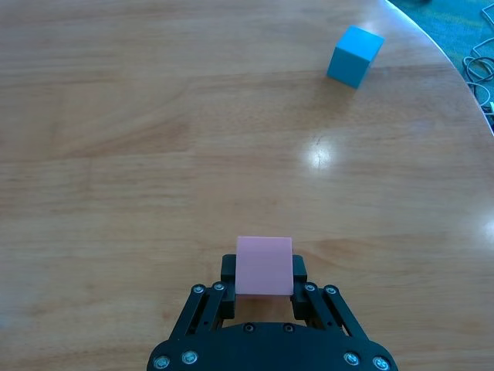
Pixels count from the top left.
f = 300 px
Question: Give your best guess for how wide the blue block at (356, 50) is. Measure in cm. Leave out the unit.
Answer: 2.9

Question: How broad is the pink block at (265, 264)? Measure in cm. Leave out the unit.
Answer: 2.9

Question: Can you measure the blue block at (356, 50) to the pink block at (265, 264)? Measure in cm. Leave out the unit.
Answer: 18.2

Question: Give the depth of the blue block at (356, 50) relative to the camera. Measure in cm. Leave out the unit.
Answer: 23.4

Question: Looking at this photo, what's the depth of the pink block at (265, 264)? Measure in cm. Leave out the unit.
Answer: 15.8

